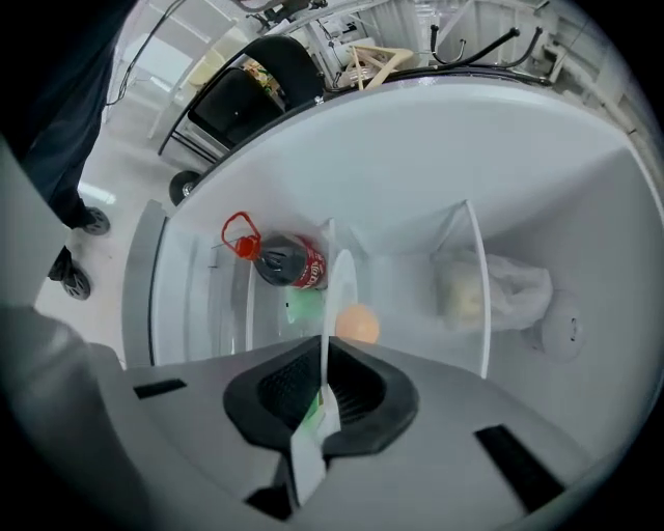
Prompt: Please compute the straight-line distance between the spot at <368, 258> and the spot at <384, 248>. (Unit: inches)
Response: 3.6 inches.

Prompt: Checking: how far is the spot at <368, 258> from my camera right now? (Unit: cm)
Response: 47.7 centimetres.

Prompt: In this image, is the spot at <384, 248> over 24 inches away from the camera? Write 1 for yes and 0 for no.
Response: 0

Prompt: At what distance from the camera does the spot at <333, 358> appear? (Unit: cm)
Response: 9.3 centimetres.

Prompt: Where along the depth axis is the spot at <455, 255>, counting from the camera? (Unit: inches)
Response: 14.1 inches.

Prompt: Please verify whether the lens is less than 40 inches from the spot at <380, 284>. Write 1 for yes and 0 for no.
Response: 1

